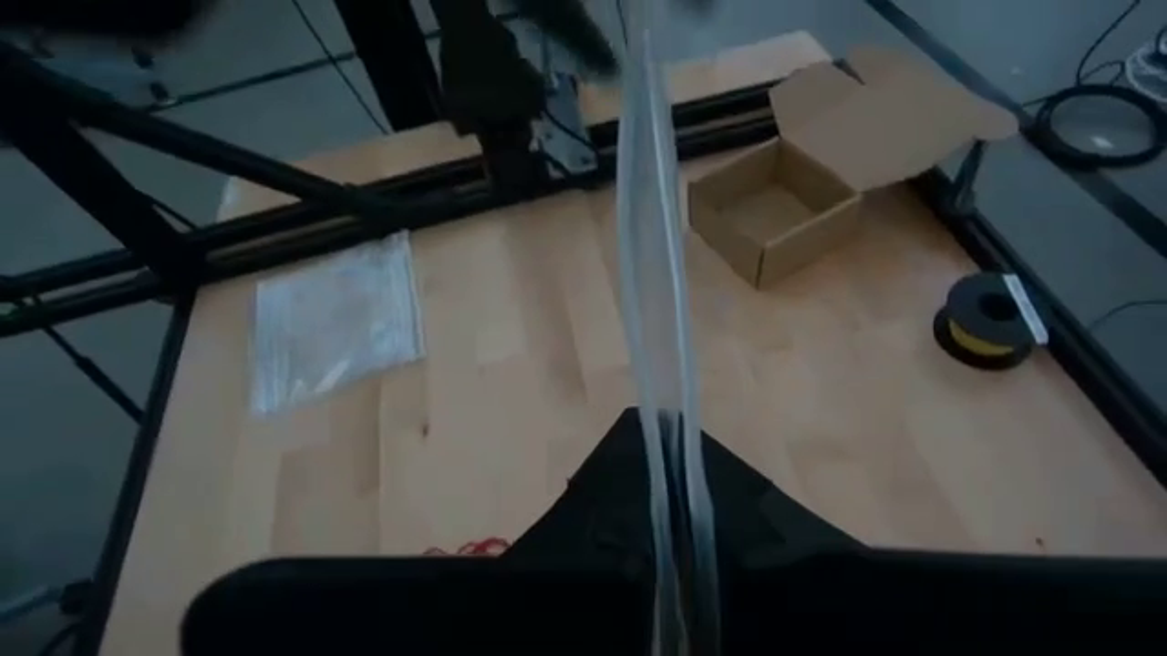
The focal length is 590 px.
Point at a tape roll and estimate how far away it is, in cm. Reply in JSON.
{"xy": [985, 317], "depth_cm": 42.8}
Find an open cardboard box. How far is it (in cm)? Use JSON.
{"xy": [803, 183], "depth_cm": 54.0}
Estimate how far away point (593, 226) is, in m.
0.584
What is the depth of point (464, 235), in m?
0.602
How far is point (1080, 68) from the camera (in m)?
1.652
